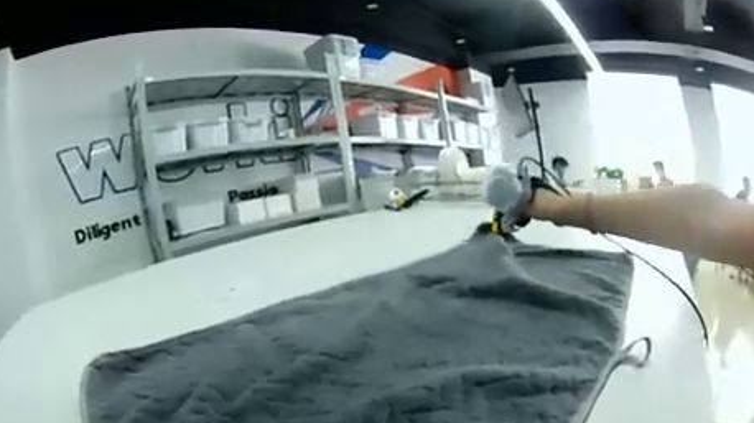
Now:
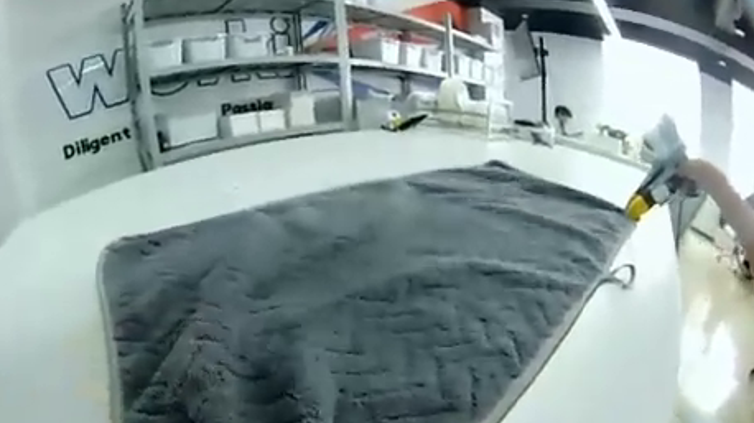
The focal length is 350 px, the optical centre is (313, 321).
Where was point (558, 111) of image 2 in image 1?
[556, 162]
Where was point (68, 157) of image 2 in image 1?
[79, 242]
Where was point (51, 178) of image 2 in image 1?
[64, 262]
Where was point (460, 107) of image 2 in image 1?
[460, 177]
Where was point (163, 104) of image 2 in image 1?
[171, 191]
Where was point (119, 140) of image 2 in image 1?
[129, 227]
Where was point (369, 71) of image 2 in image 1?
[370, 148]
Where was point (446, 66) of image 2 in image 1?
[444, 134]
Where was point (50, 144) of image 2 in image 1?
[62, 226]
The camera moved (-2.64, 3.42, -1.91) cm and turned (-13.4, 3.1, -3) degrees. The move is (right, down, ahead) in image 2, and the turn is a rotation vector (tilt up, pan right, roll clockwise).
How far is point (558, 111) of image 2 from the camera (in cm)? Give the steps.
In image 1: (556, 162)
Lens distortion: too large to triangulate
Depth by eye ≈ 314.7 cm
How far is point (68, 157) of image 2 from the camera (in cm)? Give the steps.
In image 1: (79, 242)
Lens distortion: too large to triangulate
Depth by eye ≈ 180.9 cm
